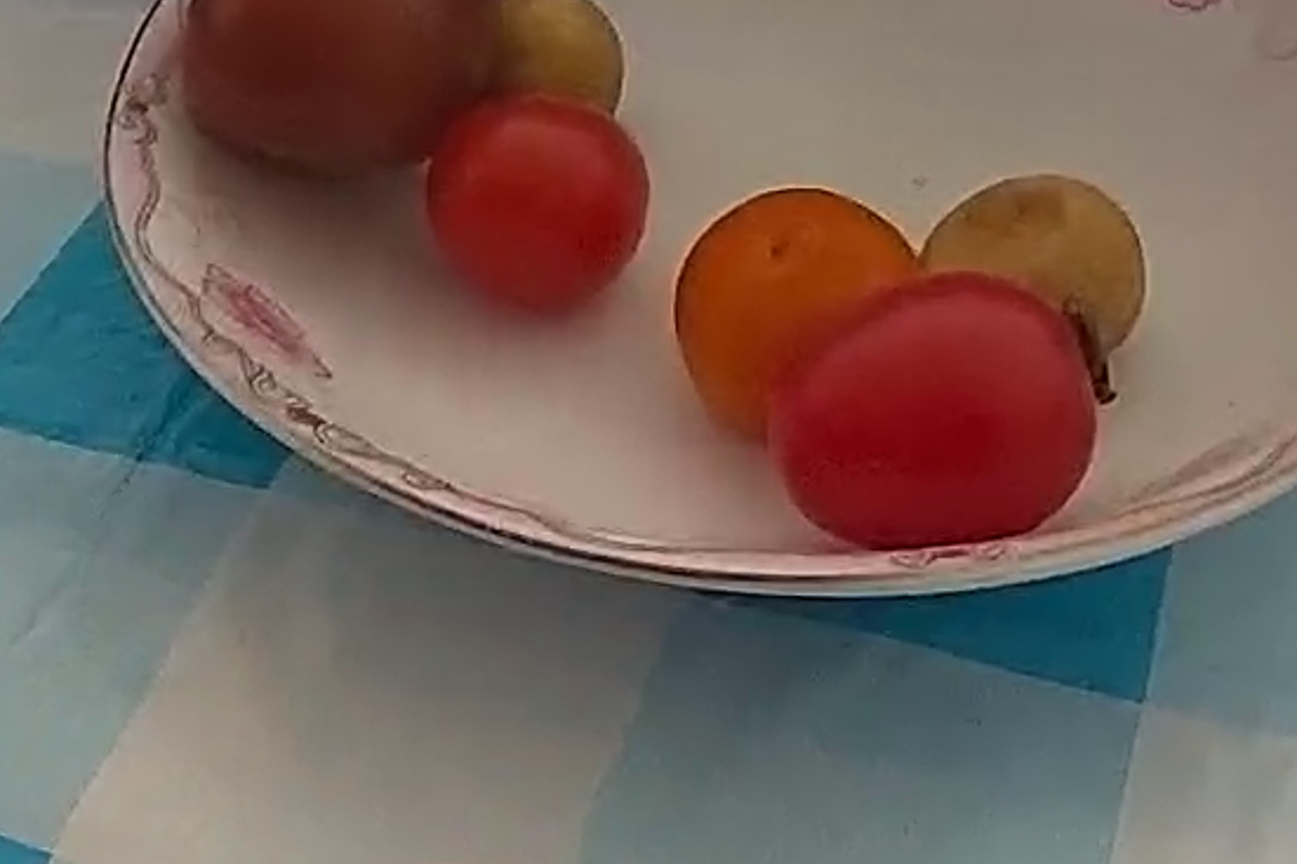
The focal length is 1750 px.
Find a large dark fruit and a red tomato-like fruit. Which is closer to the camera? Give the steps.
Large dark fruit: pixel (344, 12), depth ≈ 20.4 cm
Red tomato-like fruit: pixel (933, 417), depth ≈ 16.6 cm
Comparison: 16.6 < 20.4
Closer: red tomato-like fruit
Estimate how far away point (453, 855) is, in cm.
18.1
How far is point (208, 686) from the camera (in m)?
0.20
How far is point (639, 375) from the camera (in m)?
0.21
